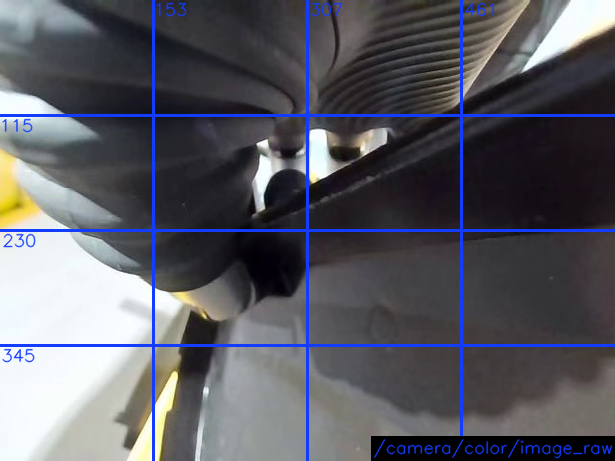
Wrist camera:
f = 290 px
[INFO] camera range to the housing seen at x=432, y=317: 2.7 in
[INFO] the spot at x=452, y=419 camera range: 2.7 in
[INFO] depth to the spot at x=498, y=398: 2.5 in
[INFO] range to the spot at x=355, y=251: 3.1 in
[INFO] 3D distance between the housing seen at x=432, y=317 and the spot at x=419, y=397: 0.9 in
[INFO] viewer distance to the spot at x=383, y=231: 2.8 in
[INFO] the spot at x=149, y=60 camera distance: 1.7 in
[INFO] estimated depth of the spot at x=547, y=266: 2.1 in
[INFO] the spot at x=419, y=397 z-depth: 2.9 in
